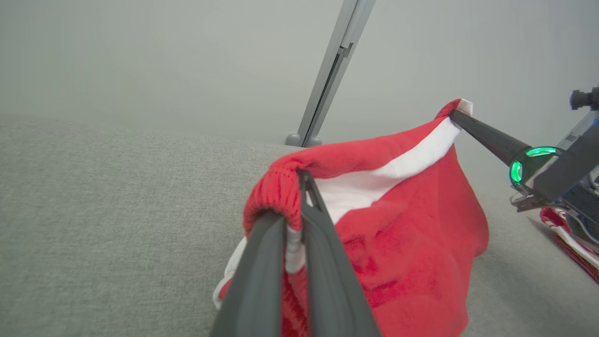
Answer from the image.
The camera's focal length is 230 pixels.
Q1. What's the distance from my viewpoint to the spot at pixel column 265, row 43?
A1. 504 millimetres

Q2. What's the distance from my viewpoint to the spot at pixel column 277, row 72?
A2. 546 millimetres

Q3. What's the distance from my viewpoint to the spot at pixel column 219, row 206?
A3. 205 millimetres

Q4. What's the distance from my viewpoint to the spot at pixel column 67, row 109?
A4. 499 millimetres

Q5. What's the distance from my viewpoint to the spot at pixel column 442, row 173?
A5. 238 millimetres

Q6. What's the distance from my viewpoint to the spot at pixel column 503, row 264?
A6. 259 millimetres

